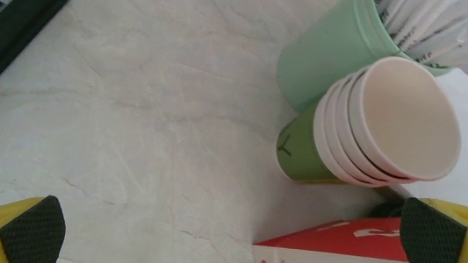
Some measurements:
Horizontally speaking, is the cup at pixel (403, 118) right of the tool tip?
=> yes
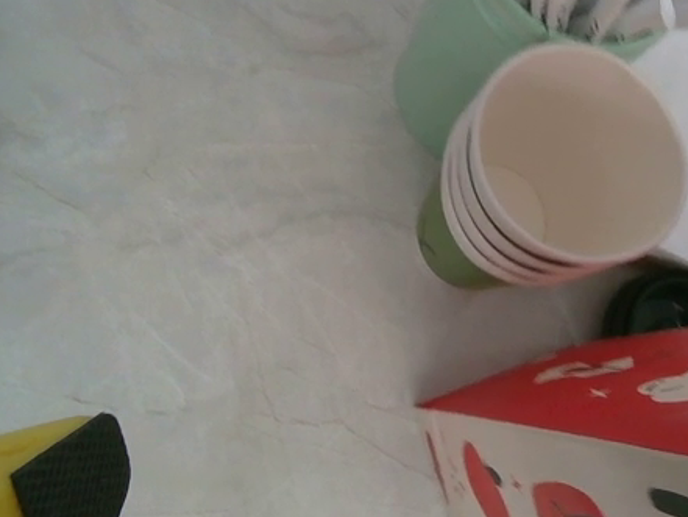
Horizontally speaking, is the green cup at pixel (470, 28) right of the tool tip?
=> yes
